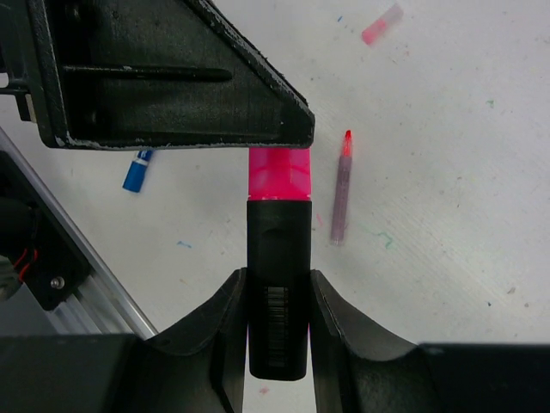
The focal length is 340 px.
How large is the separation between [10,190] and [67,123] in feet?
1.25

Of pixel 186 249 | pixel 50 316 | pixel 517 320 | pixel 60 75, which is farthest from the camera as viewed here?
pixel 50 316

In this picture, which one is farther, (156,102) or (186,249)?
(186,249)

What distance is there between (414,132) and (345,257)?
5.05 inches

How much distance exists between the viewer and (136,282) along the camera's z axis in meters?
0.35

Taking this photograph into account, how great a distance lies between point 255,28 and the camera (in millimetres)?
342

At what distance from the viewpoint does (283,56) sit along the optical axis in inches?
13.13

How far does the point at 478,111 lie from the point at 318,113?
13.9 centimetres

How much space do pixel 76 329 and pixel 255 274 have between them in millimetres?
328

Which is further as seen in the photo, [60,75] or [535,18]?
[535,18]

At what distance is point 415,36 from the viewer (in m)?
0.31

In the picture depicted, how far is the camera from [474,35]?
294mm

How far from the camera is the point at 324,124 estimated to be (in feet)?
1.05

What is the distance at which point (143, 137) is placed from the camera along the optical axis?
0.11 m

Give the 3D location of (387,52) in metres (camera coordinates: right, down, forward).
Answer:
(0.098, -0.148, 0.311)

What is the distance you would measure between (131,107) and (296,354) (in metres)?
0.11

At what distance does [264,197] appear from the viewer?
0.13m

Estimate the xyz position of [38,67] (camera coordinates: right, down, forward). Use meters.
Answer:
(-0.071, -0.042, 0.097)

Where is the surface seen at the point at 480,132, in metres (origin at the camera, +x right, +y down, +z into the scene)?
(0.171, -0.069, 0.288)

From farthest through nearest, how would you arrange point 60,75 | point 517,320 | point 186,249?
1. point 186,249
2. point 517,320
3. point 60,75

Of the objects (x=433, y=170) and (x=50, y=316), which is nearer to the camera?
(x=433, y=170)

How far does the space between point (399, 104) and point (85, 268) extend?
0.36m

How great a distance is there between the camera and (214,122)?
11.7 centimetres
